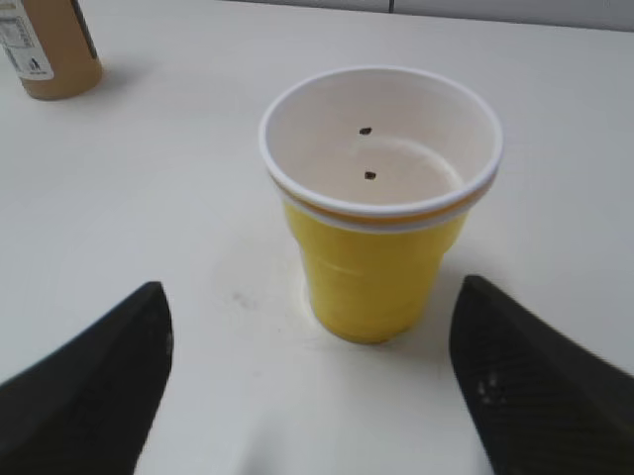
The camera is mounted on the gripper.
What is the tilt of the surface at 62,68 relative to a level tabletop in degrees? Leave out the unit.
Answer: 87
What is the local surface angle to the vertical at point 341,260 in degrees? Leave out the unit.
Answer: 11
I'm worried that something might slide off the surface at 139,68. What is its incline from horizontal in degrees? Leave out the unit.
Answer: 0
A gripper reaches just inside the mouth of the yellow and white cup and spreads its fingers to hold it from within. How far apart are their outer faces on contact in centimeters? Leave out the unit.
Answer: 6.5
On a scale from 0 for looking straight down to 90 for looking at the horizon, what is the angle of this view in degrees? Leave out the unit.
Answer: 42
